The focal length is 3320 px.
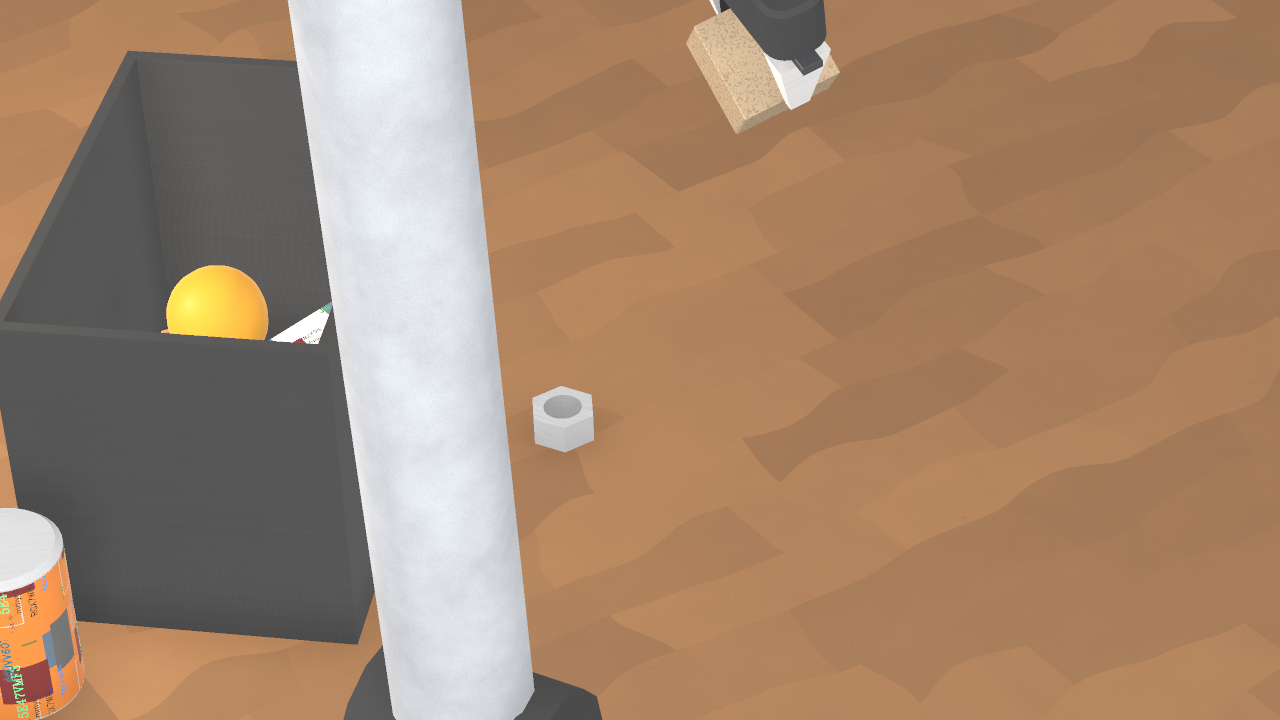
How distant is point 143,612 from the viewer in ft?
6.60

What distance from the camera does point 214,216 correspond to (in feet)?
7.18

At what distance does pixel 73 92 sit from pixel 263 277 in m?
0.37

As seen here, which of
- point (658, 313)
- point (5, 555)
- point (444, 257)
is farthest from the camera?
point (658, 313)

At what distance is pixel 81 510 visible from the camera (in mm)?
1968

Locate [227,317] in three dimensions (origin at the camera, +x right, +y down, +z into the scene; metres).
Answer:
(-0.258, -0.027, 2.079)

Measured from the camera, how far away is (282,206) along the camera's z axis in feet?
7.14

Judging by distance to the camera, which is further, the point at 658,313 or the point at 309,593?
the point at 658,313

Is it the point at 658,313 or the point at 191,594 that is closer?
the point at 191,594

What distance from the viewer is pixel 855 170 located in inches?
94.23

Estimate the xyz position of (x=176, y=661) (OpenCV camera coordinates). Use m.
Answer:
(-0.278, 0.181, 1.992)

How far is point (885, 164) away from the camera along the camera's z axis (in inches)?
94.44

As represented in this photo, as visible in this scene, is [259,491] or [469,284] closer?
[469,284]

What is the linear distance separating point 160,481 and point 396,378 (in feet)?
1.49

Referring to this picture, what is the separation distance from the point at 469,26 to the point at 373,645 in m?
0.71

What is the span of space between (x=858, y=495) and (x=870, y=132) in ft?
1.37

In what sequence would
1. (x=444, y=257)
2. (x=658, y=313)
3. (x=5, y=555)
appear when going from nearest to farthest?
(x=444, y=257) < (x=5, y=555) < (x=658, y=313)

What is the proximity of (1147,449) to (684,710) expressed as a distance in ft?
1.25

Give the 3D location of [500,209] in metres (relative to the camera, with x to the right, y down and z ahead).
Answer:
(-0.099, -0.107, 2.365)

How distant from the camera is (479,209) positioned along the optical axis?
1498mm

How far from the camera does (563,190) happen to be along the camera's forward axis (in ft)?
7.81

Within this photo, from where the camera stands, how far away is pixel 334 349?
1.88 meters

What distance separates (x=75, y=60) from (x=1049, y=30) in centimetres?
74.4
